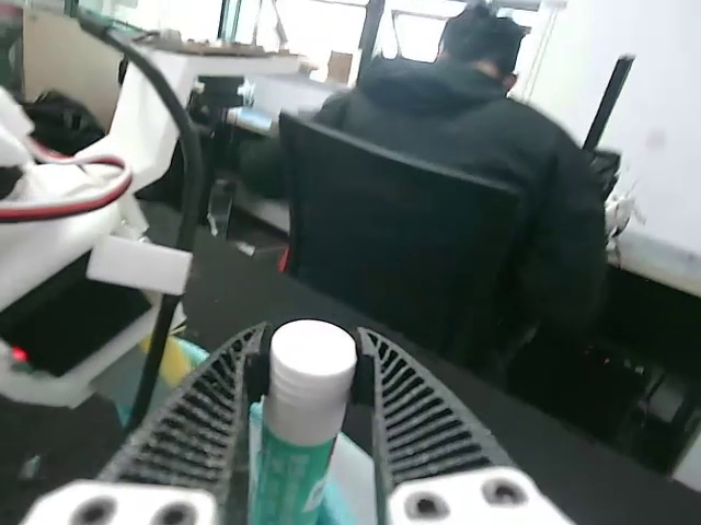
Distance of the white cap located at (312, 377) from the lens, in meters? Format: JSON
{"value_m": 0.113}
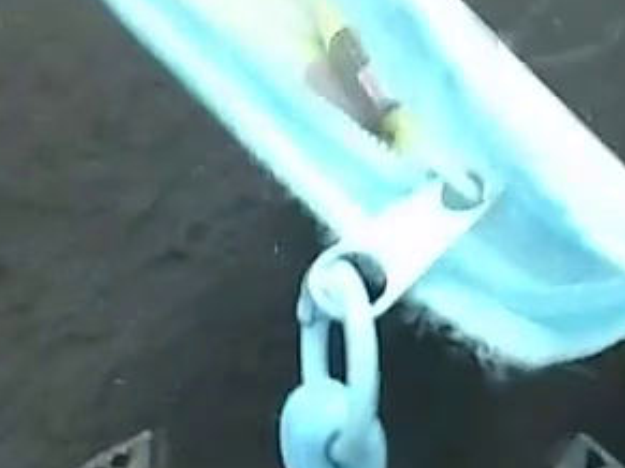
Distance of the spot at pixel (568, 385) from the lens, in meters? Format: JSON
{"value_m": 0.257}
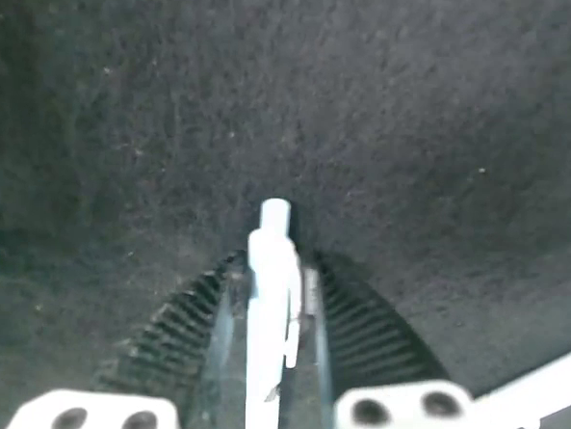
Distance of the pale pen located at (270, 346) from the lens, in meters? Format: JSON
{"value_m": 0.133}
